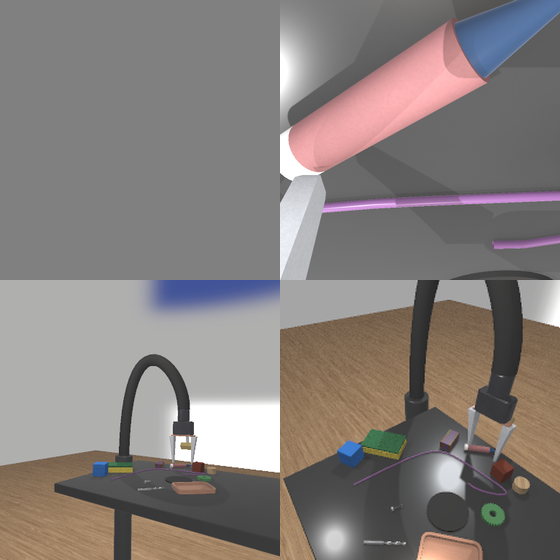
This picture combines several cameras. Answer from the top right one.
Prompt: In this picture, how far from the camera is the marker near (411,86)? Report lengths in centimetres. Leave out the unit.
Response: 8

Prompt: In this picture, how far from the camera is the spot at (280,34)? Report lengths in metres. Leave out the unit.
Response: 0.09

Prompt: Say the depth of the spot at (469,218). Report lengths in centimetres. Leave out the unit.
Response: 16

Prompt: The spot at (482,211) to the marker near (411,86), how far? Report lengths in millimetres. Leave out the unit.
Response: 95

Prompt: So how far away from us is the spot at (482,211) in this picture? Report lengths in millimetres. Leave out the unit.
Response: 156

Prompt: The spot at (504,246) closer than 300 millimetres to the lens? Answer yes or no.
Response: Yes

